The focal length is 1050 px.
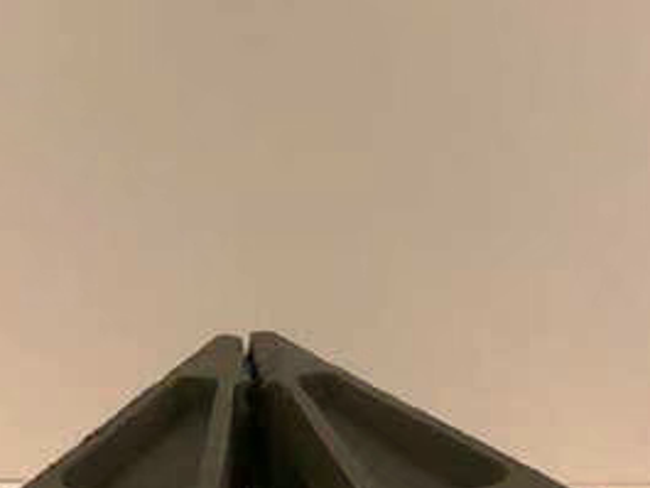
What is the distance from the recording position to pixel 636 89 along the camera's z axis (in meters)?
0.580

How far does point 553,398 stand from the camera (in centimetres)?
67.3

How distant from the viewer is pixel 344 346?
2.105 ft

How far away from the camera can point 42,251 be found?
0.599 meters

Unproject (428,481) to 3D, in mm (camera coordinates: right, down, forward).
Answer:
(9, 21, 94)

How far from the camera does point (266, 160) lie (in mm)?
585

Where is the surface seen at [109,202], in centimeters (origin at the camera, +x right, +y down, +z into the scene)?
(-12.5, -2.4, 58.8)

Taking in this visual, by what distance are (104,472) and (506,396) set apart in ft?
1.955

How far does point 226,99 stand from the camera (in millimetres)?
564

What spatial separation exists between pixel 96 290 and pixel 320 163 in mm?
154

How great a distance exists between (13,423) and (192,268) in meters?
0.161

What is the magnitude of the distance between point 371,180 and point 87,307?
186mm

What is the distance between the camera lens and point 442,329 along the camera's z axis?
645mm

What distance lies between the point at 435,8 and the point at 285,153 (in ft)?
0.368

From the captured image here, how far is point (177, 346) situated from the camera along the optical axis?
629 millimetres

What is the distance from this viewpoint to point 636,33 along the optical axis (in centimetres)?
56.4

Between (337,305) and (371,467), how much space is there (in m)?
0.536

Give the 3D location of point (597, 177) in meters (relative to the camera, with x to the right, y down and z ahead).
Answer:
(0.148, -0.038, 0.603)
